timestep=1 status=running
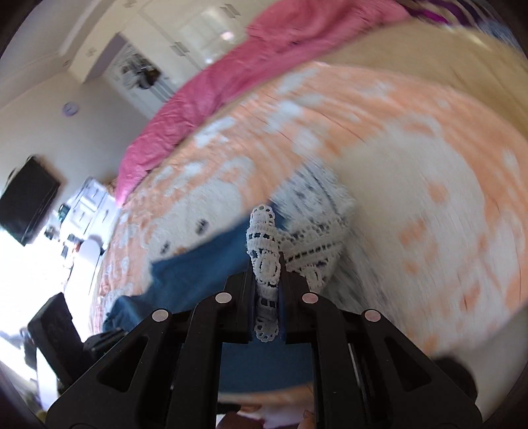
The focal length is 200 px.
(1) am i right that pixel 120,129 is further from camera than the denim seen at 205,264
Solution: Yes
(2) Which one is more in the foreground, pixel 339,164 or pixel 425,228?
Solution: pixel 425,228
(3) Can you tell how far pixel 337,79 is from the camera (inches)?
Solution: 14.3
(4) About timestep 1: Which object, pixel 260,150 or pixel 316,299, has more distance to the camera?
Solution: pixel 260,150
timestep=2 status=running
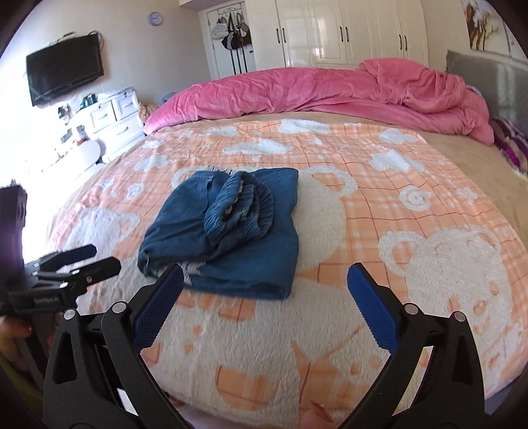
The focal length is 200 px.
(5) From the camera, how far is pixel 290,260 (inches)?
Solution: 8.0
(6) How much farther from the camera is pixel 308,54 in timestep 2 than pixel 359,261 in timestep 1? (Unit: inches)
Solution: 71.0
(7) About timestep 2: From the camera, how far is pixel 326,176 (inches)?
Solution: 13.9
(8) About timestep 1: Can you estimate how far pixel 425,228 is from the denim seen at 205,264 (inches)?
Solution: 9.6
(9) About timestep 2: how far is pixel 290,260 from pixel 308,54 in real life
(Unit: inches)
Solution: 107.7
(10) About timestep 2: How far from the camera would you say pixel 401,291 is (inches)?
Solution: 6.4
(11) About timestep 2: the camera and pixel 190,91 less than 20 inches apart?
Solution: No
